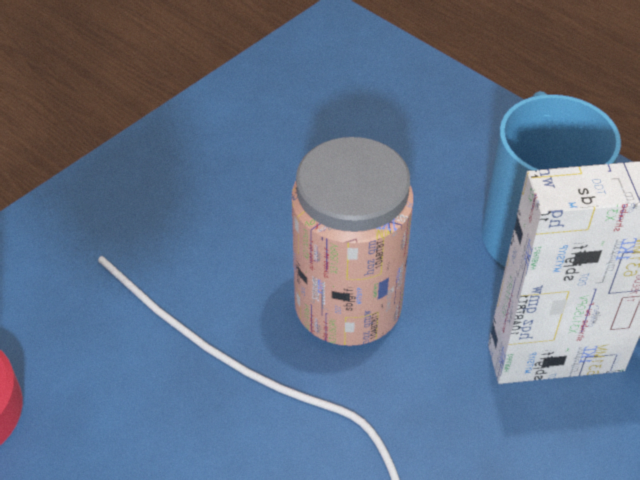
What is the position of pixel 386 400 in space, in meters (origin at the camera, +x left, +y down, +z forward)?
(-0.046, 0.111, 0.713)

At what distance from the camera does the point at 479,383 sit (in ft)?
2.368

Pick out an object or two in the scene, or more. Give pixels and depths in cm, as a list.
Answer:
- jar [350, 239]: 64.7 cm

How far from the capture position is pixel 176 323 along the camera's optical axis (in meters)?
0.748

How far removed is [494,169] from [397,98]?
18.5cm

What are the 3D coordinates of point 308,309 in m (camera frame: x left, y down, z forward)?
(0.008, 0.049, 0.723)

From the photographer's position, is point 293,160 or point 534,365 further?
point 293,160

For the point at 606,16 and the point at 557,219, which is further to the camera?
the point at 606,16

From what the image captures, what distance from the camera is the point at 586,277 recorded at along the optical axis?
0.635 meters

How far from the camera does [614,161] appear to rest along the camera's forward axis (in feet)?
2.332

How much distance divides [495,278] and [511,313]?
11.5 centimetres

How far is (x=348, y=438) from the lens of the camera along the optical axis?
0.694m

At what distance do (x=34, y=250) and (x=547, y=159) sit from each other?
0.403 m

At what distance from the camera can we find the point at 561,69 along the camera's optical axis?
1903 millimetres

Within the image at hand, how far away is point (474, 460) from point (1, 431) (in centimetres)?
31.2

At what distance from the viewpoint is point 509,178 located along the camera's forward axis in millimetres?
726

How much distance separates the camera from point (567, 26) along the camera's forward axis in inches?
78.06

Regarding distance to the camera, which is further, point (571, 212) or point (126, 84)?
point (126, 84)
